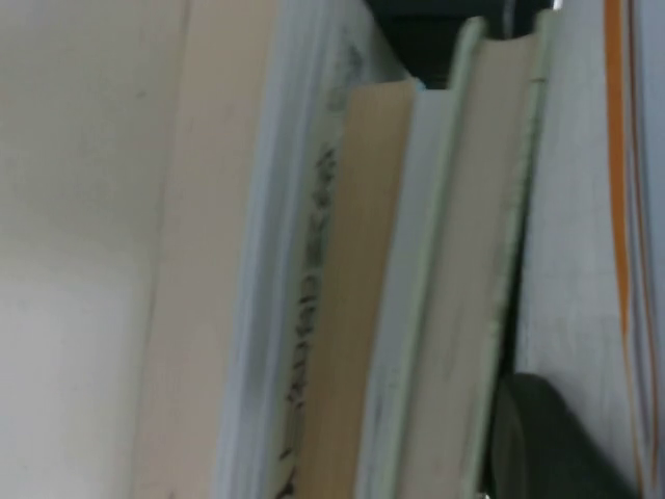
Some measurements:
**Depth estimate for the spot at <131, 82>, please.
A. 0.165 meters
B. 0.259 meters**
A

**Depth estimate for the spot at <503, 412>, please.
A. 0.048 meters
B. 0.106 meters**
B

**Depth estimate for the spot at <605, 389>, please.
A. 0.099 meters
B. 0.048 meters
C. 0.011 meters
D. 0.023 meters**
A

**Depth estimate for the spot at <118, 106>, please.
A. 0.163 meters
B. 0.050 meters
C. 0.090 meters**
A

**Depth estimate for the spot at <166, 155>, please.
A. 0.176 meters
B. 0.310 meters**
A

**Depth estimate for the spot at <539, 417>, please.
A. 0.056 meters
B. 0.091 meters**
B

